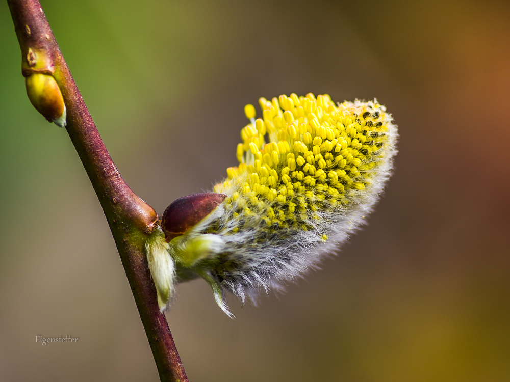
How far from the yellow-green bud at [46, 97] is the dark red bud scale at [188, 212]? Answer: 1.8 cm.
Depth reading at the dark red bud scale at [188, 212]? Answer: 5.1 cm.
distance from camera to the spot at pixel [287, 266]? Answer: 5.8 cm.
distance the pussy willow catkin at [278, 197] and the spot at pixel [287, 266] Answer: 0.9 cm.
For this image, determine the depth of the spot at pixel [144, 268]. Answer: 5.0 cm.
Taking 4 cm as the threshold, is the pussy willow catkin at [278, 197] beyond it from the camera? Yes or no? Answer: Yes.
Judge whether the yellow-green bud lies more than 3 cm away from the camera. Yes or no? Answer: Yes.
